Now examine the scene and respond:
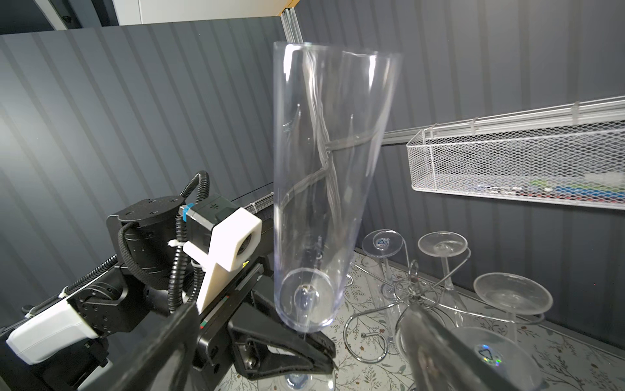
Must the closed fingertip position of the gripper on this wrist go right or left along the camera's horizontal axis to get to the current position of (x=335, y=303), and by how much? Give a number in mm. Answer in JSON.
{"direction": "right", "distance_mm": 20}

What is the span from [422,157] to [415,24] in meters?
0.296

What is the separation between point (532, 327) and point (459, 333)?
485 mm

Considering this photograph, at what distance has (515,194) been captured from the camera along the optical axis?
37.8 cm

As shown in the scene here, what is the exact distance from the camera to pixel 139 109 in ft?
1.945

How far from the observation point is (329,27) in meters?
0.703

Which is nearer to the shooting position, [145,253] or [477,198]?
[145,253]

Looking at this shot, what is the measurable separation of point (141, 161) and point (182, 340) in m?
0.670

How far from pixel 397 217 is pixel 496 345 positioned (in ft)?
1.919

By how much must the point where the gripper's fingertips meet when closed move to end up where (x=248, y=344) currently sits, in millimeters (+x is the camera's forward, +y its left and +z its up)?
(77, 40, -62)

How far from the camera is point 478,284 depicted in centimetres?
29.5

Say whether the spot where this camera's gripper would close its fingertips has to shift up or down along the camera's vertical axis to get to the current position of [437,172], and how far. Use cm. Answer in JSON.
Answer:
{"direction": "up", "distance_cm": 8.8}

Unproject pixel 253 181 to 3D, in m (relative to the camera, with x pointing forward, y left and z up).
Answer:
(0.785, 0.170, 0.030)

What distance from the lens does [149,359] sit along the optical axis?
0.203ft

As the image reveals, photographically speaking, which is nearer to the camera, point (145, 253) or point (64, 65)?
point (145, 253)

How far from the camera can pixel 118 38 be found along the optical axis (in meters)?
0.555

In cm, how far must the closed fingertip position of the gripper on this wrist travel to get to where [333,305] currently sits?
3.2

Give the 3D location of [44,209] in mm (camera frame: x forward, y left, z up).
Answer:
(510, 600, -42)

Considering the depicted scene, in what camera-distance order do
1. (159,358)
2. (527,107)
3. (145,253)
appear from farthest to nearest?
1. (527,107)
2. (145,253)
3. (159,358)

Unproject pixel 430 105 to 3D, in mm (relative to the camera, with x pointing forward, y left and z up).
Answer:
(554, -329, 203)

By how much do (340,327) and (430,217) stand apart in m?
0.426

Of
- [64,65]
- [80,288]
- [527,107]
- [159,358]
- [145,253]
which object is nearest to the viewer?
[159,358]

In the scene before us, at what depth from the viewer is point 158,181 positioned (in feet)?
2.059

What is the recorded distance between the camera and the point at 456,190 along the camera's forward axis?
45.8 centimetres

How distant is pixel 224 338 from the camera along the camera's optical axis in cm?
16.6

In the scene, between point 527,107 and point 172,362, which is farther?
point 527,107

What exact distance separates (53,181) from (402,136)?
894 millimetres
